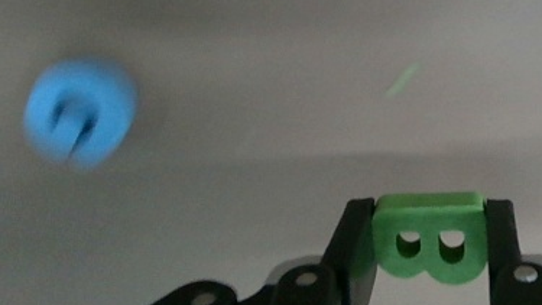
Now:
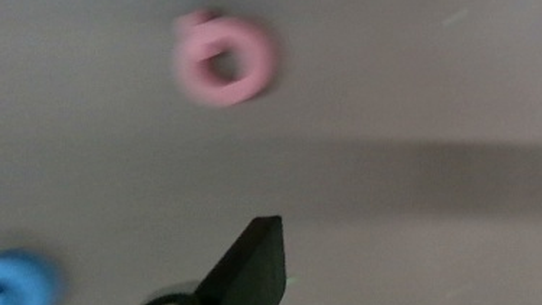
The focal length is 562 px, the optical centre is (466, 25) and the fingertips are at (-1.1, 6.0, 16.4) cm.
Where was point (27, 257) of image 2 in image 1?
[105, 68]
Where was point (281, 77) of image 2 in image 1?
out of view
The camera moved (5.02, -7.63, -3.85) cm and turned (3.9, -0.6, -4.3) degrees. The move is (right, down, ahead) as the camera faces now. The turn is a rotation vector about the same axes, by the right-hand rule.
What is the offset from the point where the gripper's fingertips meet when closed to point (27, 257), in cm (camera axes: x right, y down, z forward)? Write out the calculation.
Match in image 1: (105, 68)
Lens distortion: small
Corrected for the turn = (105, 68) rotated by (-3.9, 0.6, 4.3) degrees = (108, 79)
Parallax in y = 79 − 257 = -178 px
Pixels from centre = 79 − 25 = 54 px
Depth = (focal length × move down − pixels from centre × move ahead) ÷ parallax = (562 × (-7.63) − 54 × (-3.85)) ÷ (-178) = (-4288.06 − (-207.9)) ÷ (-178) = -4080.16 ÷ (-178) = 22.9 cm
Right of the camera ≈ -18.1 cm
Down from the camera ≈ 9.6 cm
From the fingertips = (right, down, depth) − fingertips = (-18.1, 9.6, 22.9) − (-1.1, 6.0, 16.4) = (-17.0, 3.6, 6.5) cm
Between the fingers? no
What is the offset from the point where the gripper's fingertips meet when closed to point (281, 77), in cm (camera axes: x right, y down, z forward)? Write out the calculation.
Match in image 1: out of view, so can't triangulate
Depth ≈ 21.7 cm
Right of the camera = (x − centre x) × depth ÷ focal length = (281 − 466) × 21.7 ÷ 562 = -7.1 cm
Down from the camera = (y − centre y) × depth ÷ focal length = (77 − 25) × 21.7 ÷ 562 = 2.0 cm
From the fingertips = (right, down, depth) − fingertips = (-7.1, 2.0, 21.7) − (-1.1, 6.0, 16.4) = (-6.0, -4.0, 5.3) cm
Between the fingers? no
